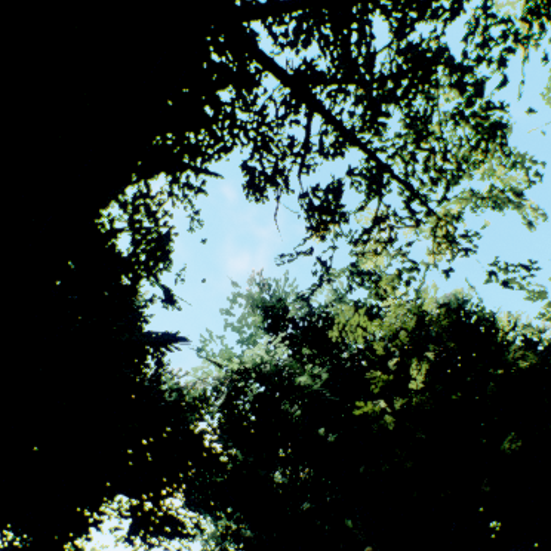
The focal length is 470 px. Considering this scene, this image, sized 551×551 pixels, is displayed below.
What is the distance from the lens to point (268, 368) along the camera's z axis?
98.6 feet

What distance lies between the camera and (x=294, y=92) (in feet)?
24.4

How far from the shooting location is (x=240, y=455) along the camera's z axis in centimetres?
3169

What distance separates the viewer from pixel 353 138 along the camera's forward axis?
8.69 metres

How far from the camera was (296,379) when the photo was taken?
27.4 meters

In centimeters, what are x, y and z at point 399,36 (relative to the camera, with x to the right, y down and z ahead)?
(140, -263, 580)

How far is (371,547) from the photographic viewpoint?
26231 mm

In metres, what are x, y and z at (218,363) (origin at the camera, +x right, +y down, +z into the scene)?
(-3.62, 5.71, 29.70)

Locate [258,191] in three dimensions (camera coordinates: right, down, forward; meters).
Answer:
(-0.28, -1.37, 8.41)

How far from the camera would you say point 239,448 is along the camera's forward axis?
94.7 ft

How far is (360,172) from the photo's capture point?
453 inches

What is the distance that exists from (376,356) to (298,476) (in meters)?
8.77

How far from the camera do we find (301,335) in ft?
104
